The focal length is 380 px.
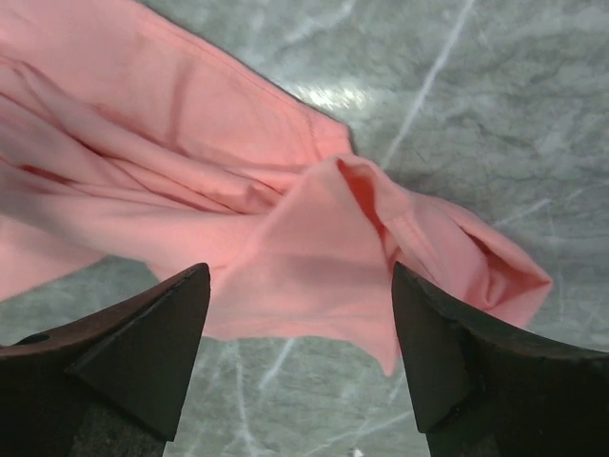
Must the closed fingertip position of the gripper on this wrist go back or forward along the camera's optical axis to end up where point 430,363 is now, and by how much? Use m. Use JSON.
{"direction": "back", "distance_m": 0.051}

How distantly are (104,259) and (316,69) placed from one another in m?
0.220

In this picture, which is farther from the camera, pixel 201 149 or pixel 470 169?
pixel 201 149

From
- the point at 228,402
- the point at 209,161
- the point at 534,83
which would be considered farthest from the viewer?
the point at 228,402

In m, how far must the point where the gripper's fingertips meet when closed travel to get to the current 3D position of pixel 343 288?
0.056

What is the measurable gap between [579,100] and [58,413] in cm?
22.8

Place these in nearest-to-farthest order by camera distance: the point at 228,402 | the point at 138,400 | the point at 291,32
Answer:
1. the point at 138,400
2. the point at 291,32
3. the point at 228,402

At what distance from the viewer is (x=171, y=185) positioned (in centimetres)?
23.5

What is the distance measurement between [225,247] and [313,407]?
14.2 centimetres

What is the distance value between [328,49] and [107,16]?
0.156m

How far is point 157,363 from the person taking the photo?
100mm

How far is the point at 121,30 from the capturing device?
24.6 cm

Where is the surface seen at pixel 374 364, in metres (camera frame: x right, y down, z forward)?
(0.040, 0.090, 0.243)

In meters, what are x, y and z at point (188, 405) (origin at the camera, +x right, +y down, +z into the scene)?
(-0.100, 0.145, 0.302)

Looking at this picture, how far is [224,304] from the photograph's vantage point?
0.680 ft

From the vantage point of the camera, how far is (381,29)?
199 millimetres

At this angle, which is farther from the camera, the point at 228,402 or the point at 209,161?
the point at 228,402

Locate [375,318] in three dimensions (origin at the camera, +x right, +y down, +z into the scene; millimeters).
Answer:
(34, 50, 204)

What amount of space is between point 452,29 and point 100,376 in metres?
0.208

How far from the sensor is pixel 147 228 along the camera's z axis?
21.1 centimetres

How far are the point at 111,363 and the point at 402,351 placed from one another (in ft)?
0.296

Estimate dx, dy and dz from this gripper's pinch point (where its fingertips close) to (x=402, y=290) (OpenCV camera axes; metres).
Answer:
(0.037, 0.004, -0.019)

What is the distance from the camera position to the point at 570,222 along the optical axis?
19.2 cm

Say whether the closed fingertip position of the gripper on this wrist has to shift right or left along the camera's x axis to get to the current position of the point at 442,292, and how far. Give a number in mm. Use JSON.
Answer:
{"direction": "right", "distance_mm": 44}

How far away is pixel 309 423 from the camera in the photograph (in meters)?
0.269

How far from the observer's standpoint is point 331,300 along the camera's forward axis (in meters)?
0.203

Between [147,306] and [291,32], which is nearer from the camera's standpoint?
[147,306]
